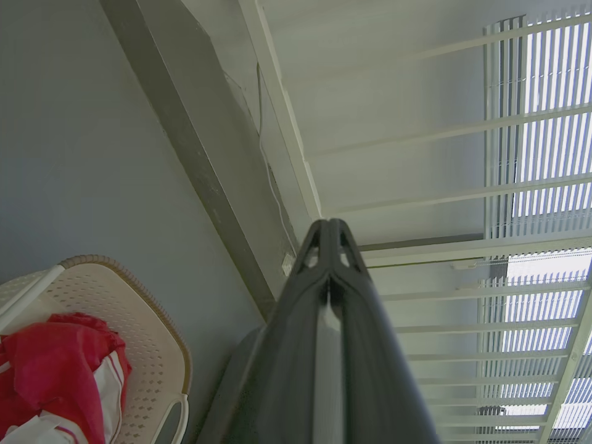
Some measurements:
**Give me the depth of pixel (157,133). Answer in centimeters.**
Approximately 67.6 centimeters.

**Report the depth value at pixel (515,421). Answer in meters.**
I'd estimate 1.335 meters.

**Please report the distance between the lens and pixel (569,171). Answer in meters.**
It's roughly 0.752 meters from the lens.

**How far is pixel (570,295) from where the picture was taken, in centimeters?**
About 96.9 centimeters from the camera.

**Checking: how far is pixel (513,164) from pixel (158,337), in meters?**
Close to 0.945 meters.

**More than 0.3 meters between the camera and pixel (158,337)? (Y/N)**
Y

